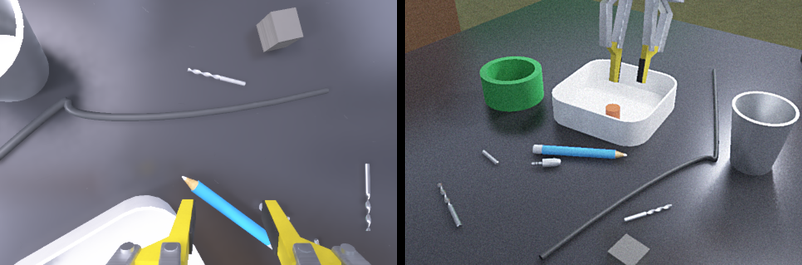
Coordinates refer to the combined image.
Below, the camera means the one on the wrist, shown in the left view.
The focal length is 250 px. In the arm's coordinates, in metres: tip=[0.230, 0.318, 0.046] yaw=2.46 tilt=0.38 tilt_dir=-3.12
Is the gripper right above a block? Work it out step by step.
Block: at (279, 29)
Spot straight below the gripper: (186, 178)
Error right in the image ≈ 0.084 m
Error up in the image ≈ 0.141 m
Image right, in the arm's axes = (cos(yaw), sin(yaw)) = (cos(2.46), sin(2.46)) = (-0.777, 0.630)
Image up, in the arm's axes = (-sin(yaw), cos(yaw)) = (-0.630, -0.777)
Move = error right * image right + error up * image up = 0.084 * (-0.777, 0.630) + 0.141 * (-0.630, -0.777) = (-0.154, -0.057) m
Target = tip + move = (0.230, 0.318) + (-0.154, -0.057) = (0.076, 0.261) m
Length of the move = sqrt((-0.154)^2 + (-0.057)^2) = 0.164 m
Lined up (within 0.02 m)? 0.164 >= 0.02, so no
